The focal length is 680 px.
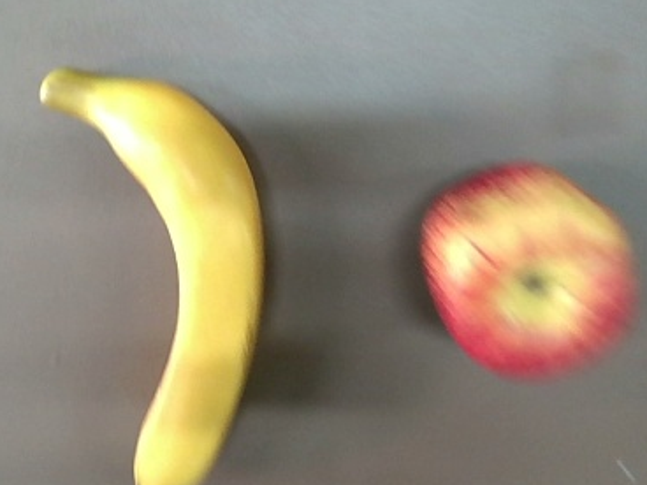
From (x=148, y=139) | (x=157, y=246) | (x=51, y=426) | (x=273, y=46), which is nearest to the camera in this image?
(x=148, y=139)

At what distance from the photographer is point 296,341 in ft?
0.985

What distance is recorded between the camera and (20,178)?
28.2cm

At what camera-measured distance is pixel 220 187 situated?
25.2 centimetres

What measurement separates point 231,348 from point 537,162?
0.461ft

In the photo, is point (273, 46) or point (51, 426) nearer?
point (273, 46)

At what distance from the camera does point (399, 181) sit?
0.283 meters

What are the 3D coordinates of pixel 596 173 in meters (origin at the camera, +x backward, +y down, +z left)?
(-0.281, -0.026, -0.106)

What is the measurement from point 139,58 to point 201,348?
0.385 feet

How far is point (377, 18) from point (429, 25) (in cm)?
2.0

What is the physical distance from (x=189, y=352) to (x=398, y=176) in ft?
0.360

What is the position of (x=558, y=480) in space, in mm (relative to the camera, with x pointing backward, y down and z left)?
(-315, 110, -107)

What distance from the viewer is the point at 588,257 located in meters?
0.231

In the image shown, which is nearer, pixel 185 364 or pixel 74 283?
pixel 185 364

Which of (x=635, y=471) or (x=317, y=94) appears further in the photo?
(x=635, y=471)

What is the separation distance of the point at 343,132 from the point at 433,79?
0.127 ft

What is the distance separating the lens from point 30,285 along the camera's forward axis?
0.966 ft

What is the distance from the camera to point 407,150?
0.916 feet

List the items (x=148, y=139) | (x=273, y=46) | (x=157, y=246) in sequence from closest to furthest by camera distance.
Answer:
(x=148, y=139), (x=273, y=46), (x=157, y=246)

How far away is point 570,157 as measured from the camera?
0.917 ft

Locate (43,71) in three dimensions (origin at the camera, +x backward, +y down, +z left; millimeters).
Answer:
(-271, -69, 113)

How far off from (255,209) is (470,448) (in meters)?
0.149

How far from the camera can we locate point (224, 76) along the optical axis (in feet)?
0.894
